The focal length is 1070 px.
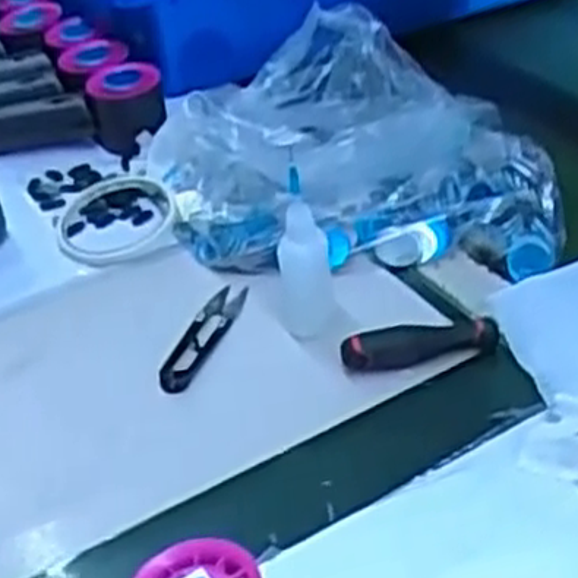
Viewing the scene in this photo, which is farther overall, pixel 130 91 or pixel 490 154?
pixel 130 91

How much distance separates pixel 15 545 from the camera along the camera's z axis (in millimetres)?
538

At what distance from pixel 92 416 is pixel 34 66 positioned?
1.344 feet

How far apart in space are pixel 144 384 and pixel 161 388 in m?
0.013

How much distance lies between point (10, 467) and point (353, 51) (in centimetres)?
38.6

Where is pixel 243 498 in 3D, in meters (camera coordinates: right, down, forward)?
(-0.023, 0.108, 0.551)

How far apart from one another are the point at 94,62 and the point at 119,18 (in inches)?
1.94

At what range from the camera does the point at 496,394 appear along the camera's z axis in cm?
59.3

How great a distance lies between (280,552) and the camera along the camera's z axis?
51.6cm

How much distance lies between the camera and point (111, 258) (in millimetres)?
743

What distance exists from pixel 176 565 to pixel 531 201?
391mm

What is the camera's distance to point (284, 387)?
0.610 m

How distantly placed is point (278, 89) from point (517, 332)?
11.37 inches

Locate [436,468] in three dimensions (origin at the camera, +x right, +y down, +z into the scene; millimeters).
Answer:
(77, 94, 555)

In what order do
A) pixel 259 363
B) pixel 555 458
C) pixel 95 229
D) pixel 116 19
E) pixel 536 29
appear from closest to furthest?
1. pixel 555 458
2. pixel 259 363
3. pixel 95 229
4. pixel 116 19
5. pixel 536 29

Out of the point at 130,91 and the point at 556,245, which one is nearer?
the point at 556,245

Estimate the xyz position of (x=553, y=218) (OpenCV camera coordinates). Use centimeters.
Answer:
(18.0, -4.8, 72.5)

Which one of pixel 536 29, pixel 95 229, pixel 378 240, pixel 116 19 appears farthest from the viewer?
pixel 536 29

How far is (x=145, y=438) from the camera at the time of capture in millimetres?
594

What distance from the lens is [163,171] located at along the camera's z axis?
790 millimetres

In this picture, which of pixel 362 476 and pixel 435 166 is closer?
pixel 362 476

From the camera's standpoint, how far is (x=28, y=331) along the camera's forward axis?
0.681 metres

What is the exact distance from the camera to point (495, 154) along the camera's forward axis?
77.4 centimetres
